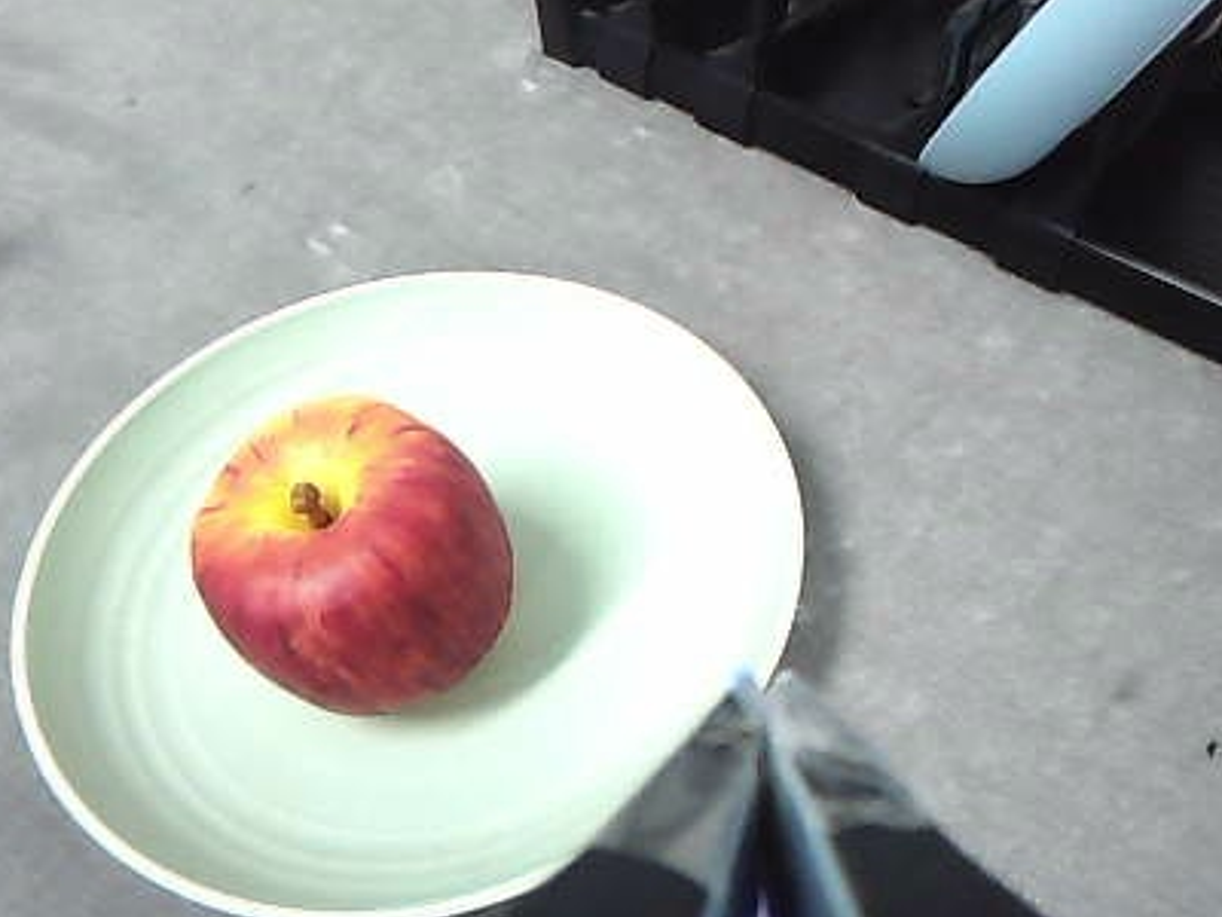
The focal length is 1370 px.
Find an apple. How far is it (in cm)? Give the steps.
Pixel: (352, 548)
Endpoints: (242, 444), (469, 671)
Span in the image = sqrt((469 - 242)**2 + (671 - 444)**2) = 321 px
Real span ~ 7.5 cm
Depth = focal length * real span / span in the image = 1370 * 7.5 / 321 = 32.0 cm
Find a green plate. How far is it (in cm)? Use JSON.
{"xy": [636, 466], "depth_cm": 40.2}
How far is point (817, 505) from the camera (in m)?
0.395
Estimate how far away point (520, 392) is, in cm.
41.3
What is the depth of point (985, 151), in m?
0.386
